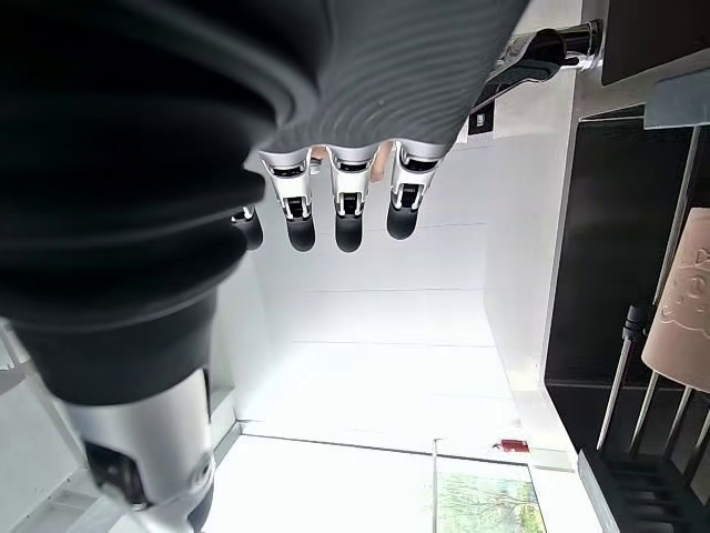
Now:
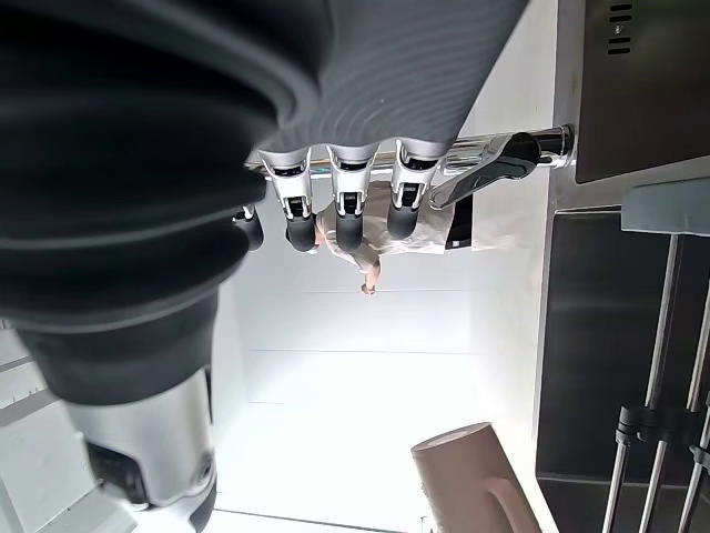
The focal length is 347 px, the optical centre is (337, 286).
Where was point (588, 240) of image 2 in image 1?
[611, 148]
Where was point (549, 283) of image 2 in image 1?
[568, 197]
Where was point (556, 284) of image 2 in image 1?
[575, 198]
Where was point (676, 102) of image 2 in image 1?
out of view
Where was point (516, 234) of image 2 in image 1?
[537, 151]
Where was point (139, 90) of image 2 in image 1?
on the gripper
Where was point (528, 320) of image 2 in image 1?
[545, 239]
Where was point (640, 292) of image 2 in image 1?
[662, 200]
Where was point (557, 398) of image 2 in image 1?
[570, 311]
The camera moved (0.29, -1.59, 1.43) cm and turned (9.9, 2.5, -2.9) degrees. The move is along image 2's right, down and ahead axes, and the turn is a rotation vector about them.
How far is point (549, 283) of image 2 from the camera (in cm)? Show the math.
Match in image 1: (568, 197)
Lens distortion: small
With the camera's turn undone = (568, 197) rotated by (-9.9, -2.5, 2.9) degrees = (544, 271)
Parallax in y = 271 - 283 = -12 px
Pixels from centre = 271 - 286 = -15 px
Depth = (focal length * move down - pixels from centre * move ahead) / parallax = (347 * (-1.59) - (-15) * 1.43) / (-12) = (-551.73 - (-21.45)) / (-12) = -530.28 / (-12) = 44.2 cm
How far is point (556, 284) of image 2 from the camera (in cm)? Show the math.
Match in image 1: (575, 198)
Lens distortion: small
With the camera's turn undone = (575, 198) rotated by (-9.9, -2.5, 2.9) degrees = (550, 272)
Parallax in y = 272 - 284 = -12 px
Pixels from centre = 272 - 286 = -14 px
Depth = (focal length * move down - pixels from centre * move ahead) / parallax = (347 * (-1.59) - (-14) * 1.43) / (-12) = (-551.73 - (-20.02)) / (-12) = -531.71 / (-12) = 44.3 cm
